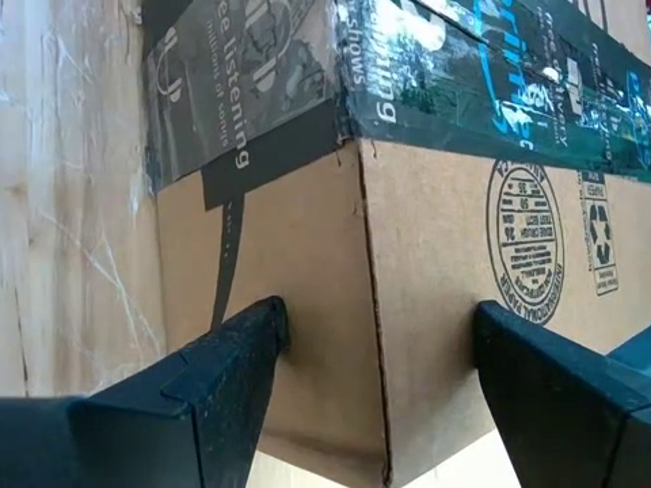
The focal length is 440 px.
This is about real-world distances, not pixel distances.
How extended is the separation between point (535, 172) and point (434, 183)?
0.052 m

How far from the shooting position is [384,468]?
0.086 m

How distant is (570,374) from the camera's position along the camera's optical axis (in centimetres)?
6.7

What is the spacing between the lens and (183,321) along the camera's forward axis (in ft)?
0.458

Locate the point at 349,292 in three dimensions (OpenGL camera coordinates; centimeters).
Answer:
(0.5, -1.0, -9.0)

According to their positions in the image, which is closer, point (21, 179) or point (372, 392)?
point (372, 392)

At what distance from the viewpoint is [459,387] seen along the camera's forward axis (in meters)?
0.099

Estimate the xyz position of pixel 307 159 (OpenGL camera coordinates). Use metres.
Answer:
(-0.004, 0.019, -0.097)

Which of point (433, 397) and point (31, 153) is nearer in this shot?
point (433, 397)

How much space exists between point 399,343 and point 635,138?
190mm

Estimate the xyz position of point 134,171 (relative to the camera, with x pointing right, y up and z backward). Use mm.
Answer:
(-64, 24, -148)

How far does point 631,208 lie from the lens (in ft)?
0.635

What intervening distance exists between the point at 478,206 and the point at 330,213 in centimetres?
4.3

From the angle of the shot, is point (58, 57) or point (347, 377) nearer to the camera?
point (347, 377)

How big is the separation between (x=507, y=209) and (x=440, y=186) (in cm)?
3.1

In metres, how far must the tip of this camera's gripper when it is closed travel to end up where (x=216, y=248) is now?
0.048

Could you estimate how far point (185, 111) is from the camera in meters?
0.135

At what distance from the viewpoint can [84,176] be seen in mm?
136

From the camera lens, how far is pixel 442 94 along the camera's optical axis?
107 mm

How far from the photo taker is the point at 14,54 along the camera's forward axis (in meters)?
0.127

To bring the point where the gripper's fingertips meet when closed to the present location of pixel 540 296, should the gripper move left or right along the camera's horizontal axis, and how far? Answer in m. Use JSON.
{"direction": "right", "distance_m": 0.053}

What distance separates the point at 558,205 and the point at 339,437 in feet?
0.340

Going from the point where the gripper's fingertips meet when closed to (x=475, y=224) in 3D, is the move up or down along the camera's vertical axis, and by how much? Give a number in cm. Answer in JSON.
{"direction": "up", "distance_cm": 2.5}

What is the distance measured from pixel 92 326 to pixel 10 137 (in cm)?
5.9

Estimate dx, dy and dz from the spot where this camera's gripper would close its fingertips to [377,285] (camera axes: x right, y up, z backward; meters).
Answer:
(0.000, 0.012, 0.023)
